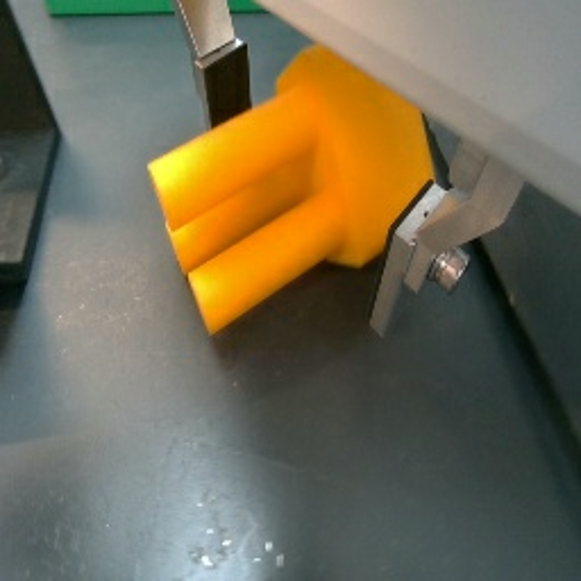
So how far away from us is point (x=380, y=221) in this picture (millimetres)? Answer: 136 mm
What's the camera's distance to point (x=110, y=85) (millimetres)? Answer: 219 mm
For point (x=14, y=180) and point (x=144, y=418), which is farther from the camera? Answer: point (x=14, y=180)
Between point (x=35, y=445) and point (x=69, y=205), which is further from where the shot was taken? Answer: point (x=69, y=205)
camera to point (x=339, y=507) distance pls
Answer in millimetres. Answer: 118 mm
